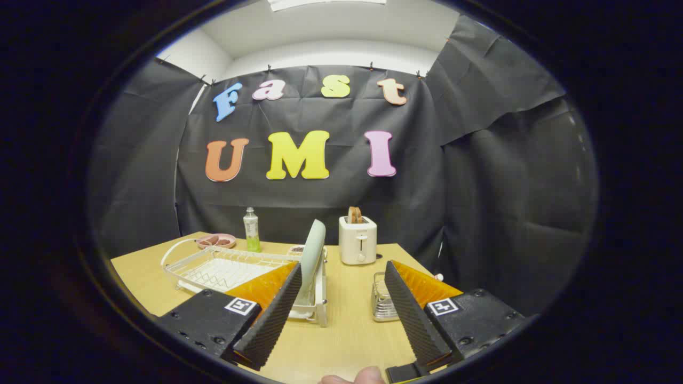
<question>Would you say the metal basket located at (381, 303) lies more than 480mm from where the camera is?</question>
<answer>nope</answer>
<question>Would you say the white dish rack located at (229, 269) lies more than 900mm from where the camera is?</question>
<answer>nope</answer>
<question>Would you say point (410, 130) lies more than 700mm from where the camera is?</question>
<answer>yep</answer>
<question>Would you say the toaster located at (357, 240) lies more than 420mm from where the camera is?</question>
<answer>yep</answer>
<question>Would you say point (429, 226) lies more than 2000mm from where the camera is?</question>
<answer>nope</answer>
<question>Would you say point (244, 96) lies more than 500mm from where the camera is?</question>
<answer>yep</answer>
